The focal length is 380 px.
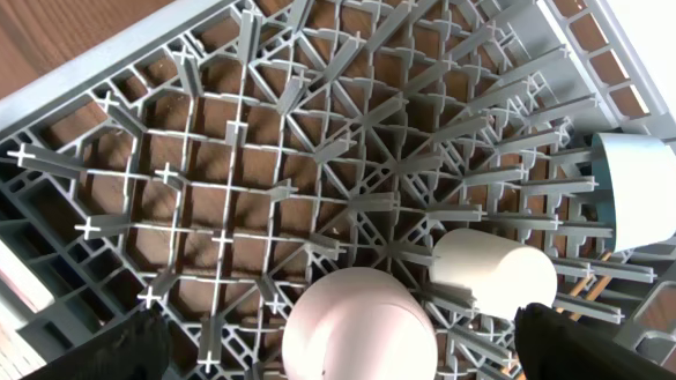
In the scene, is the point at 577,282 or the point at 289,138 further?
the point at 577,282

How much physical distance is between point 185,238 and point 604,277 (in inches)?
16.98

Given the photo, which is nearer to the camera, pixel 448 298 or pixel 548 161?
pixel 448 298

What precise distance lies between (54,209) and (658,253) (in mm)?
568

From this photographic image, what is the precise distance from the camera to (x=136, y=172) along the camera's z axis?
0.30m

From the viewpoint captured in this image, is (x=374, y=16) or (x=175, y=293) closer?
(x=175, y=293)

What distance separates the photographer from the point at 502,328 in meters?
0.39

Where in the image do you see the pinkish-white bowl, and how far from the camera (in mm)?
(357,334), 253 mm

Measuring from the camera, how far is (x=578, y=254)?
1.345ft

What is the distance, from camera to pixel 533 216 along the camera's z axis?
33.2cm

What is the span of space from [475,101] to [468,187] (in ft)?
0.28

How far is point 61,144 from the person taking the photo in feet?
0.95

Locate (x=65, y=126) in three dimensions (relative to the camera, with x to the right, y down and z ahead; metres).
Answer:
(-0.214, -0.050, 0.291)

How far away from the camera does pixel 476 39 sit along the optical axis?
36.6 cm

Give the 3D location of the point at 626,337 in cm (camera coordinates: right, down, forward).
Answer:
(27.3, 14.0, 35.0)

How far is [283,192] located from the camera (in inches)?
11.81

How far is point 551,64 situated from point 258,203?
0.34 m

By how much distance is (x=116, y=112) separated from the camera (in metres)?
0.26
